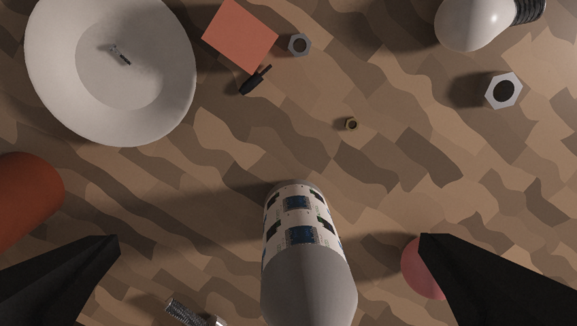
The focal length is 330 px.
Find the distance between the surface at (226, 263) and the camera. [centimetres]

Approx. 38.2 cm

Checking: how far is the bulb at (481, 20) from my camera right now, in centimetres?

Approx. 25.9 cm

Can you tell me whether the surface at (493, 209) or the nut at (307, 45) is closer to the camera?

The nut at (307, 45)

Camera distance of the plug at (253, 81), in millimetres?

Approx. 306 mm

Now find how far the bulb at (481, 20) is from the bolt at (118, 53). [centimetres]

Approx. 30.4 cm

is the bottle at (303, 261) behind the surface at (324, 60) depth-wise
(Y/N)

N

